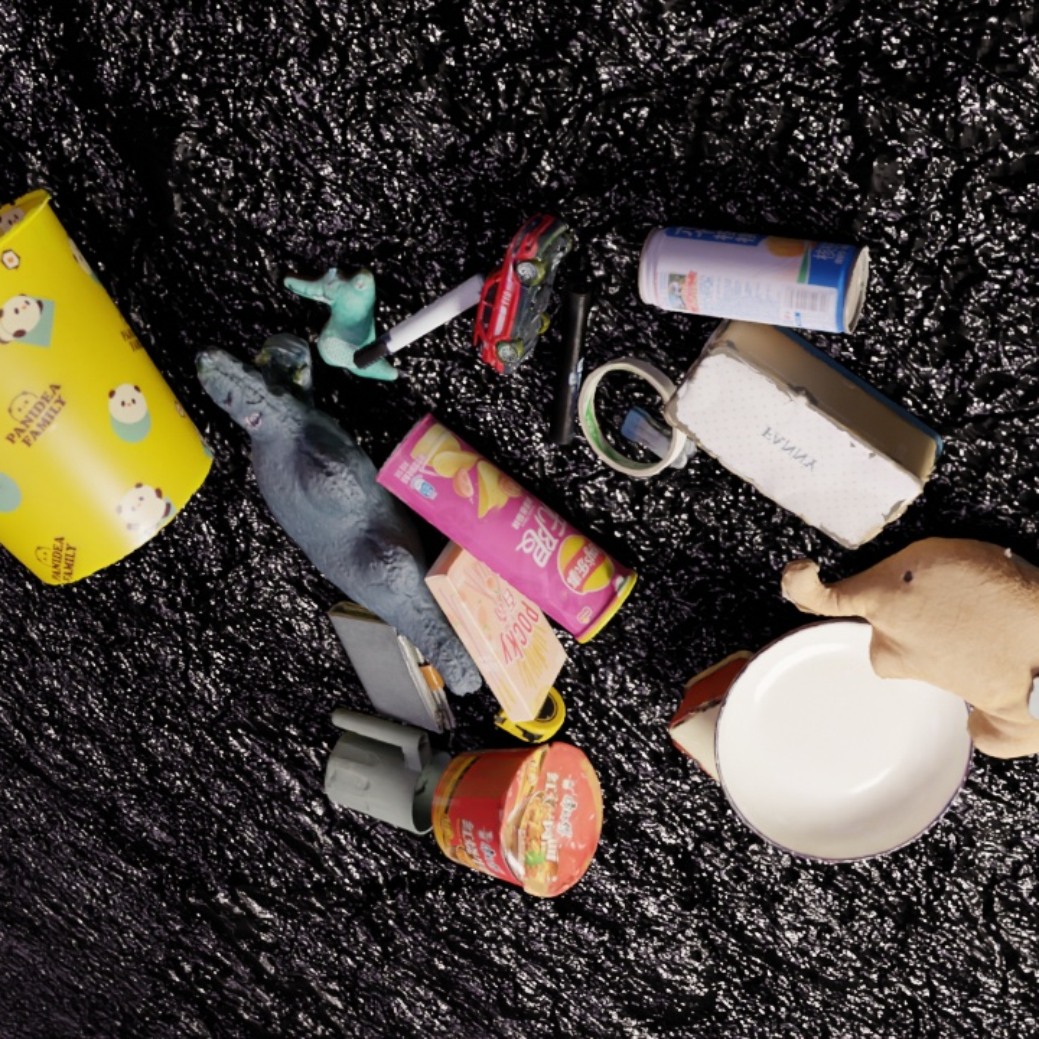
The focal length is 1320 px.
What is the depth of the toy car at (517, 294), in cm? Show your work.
Edges: (548, 214), (498, 373)
Real size across the view ~ 11.5 cm
Size in the image = sqrt((548 - 498)**2 + (373 - 214)**2) = 167 px
Depth = focal length * real size / size in the image = 1320 * 11.5 / 167 = 90.9 cm
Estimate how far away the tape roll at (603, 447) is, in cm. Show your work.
Edges: (635, 358), (635, 478)
Real size across the view ~ 8.6 cm
Size in the image = 478 - 358 = 120 px
Depth = focal length * real size / size in the image = 1320 * 8.6 / 120 = 94.6 cm
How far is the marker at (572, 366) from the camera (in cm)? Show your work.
Edges: (579, 285), (560, 446)
Real size across the view ~ 11.6 cm
Size in the image = sqrt((579 - 560)**2 + (446 - 285)**2) = 162 px
Depth = focal length * real size / size in the image = 1320 * 11.6 / 162 = 94.5 cm
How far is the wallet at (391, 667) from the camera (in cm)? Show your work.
Edges: (348, 601), (435, 733)
Real size across the view ~ 14.8 cm
Size in the image = sqrt((435 - 348)**2 + (733 - 601)**2) = 158 px
Depth = focal length * real size / size in the image = 1320 * 14.8 / 158 = 123.6 cm
